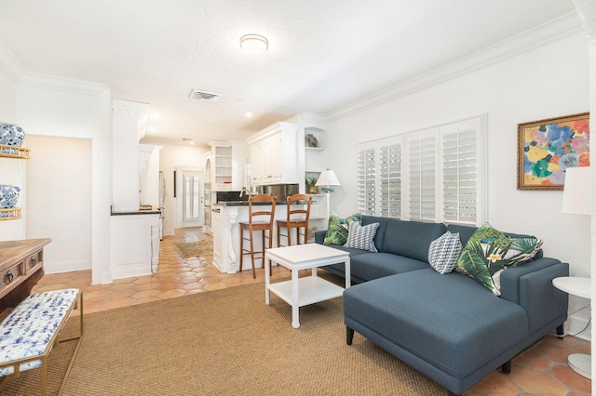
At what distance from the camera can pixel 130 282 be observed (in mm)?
3857

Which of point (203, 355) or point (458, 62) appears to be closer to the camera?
point (203, 355)

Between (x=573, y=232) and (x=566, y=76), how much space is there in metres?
1.34

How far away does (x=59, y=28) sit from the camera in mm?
2443

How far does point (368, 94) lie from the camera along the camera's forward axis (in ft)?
13.7

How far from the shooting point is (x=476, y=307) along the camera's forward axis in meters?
1.80

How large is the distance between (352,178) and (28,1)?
161 inches

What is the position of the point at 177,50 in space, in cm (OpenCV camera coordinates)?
(-122, -150, 283)

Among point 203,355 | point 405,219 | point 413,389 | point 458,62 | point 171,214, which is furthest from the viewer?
point 171,214

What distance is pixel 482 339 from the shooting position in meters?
1.57

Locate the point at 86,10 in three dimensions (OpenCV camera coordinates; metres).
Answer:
(-1.67, -1.48, 2.21)

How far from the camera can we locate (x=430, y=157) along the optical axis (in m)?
3.48

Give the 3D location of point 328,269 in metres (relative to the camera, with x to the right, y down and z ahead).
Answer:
(0.41, 0.96, 3.75)

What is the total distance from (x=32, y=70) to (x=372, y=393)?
4.70 metres

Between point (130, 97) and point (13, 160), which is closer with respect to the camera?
point (13, 160)

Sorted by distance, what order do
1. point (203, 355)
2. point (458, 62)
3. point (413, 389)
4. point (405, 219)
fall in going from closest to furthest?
point (413, 389) → point (203, 355) → point (458, 62) → point (405, 219)

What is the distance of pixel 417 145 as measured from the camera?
3.63 meters

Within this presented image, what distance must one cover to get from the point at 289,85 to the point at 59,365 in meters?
3.63

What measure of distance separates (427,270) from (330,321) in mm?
1037

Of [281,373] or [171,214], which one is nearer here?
[281,373]

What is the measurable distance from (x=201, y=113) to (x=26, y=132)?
2.40 meters

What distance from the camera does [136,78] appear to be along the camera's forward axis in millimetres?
3477

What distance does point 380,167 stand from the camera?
163 inches
